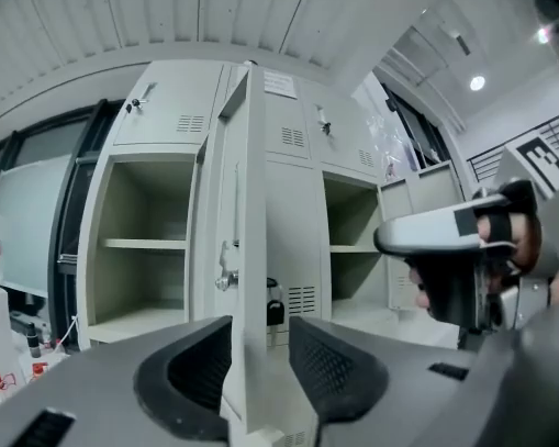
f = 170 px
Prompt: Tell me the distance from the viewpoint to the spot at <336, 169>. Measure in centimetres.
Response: Measured from the camera, the spot at <336, 169> is 50.5 cm away.

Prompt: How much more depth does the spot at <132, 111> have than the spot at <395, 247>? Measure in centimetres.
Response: How much farther the spot at <132, 111> is than the spot at <395, 247> from the camera: 21.9 cm.

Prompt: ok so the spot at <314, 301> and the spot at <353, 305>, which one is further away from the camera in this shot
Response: In this photo, of the spot at <314, 301> and the spot at <353, 305>, the more distant one is the spot at <353, 305>.

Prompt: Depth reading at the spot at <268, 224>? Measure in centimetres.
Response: The distance between the lens and the spot at <268, 224> is 38.3 cm.

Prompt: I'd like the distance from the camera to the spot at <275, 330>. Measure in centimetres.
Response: Along the camera's viewing axis, the spot at <275, 330> is 32.5 cm out.

